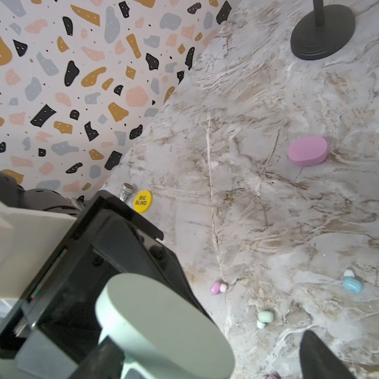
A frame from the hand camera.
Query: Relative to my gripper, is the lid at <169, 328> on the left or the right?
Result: left
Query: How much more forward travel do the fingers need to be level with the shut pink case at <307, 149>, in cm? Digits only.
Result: 32.3
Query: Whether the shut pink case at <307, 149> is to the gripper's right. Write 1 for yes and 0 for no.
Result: 1
